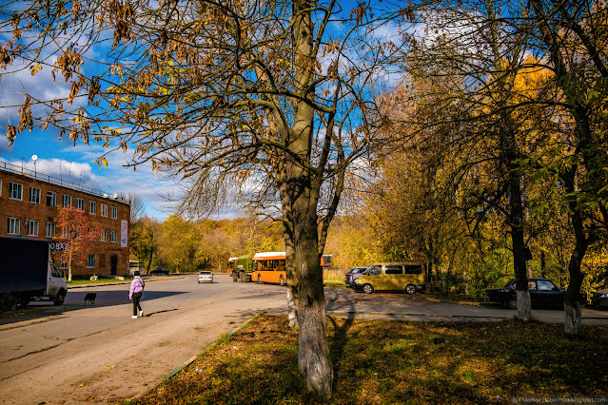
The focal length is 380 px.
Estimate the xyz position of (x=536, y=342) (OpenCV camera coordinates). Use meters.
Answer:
(5.68, 3.43, 9.28)

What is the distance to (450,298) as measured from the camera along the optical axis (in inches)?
967

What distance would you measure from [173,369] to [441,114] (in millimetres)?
7561

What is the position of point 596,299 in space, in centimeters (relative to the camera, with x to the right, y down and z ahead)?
(1500, 501, 1948)

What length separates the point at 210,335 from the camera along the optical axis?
11148 mm

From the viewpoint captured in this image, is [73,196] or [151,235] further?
[151,235]

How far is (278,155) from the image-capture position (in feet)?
27.2

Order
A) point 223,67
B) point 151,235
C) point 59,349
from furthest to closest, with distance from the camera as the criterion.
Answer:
point 151,235 → point 59,349 → point 223,67

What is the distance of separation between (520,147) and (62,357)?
12.3m

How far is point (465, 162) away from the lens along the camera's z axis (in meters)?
8.92

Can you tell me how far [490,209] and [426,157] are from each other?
2.96 meters

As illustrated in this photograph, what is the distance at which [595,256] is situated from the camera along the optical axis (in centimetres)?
1694

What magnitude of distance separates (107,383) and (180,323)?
6872 millimetres

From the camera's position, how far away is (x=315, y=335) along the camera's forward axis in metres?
6.03

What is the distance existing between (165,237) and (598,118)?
267 ft

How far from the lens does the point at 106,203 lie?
53.8 meters

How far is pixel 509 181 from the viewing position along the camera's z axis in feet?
33.6

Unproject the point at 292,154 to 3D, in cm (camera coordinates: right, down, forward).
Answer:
(-19, -81, 636)

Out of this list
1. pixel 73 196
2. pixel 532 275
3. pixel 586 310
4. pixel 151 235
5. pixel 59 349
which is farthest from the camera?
pixel 151 235

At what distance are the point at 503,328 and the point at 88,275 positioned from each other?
163ft

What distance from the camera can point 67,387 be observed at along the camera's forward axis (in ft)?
21.3

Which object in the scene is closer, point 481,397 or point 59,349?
point 481,397

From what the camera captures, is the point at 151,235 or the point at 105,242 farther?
the point at 151,235
